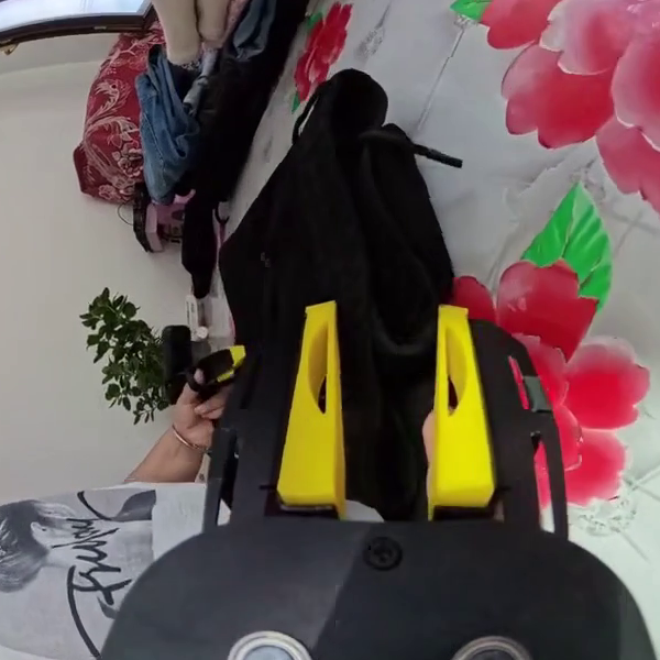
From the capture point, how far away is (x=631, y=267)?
0.237 feet

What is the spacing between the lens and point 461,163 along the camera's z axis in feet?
0.44

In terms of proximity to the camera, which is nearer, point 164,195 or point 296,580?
point 296,580

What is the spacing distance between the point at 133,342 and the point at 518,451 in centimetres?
98.9

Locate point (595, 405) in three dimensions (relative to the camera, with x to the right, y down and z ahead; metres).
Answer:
(0.102, 0.031, 0.089)

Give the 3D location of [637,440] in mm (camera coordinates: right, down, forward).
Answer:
(111, 44, 73)

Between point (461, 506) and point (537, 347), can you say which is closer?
point (461, 506)

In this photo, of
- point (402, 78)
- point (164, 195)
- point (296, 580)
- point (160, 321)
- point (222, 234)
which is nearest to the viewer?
point (296, 580)

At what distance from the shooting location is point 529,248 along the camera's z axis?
109 mm

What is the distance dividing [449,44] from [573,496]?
24.7 cm

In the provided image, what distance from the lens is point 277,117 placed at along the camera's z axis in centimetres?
38.6

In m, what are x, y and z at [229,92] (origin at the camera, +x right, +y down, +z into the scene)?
(-0.188, -0.399, 0.426)

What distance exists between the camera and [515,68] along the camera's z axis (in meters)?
0.09

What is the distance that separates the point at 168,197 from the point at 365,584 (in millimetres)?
769

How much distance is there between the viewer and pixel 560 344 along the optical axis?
0.335 ft

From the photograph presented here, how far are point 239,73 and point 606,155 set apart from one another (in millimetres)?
541

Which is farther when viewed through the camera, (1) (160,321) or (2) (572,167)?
(1) (160,321)

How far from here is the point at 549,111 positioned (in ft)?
0.28

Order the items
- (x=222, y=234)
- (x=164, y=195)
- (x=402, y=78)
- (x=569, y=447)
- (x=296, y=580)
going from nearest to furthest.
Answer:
(x=296, y=580) < (x=569, y=447) < (x=402, y=78) < (x=164, y=195) < (x=222, y=234)

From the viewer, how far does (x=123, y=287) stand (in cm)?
115.5

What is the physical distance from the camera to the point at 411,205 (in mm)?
149

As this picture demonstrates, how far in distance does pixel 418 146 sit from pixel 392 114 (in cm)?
5.2

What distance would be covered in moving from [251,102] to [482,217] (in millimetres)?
501
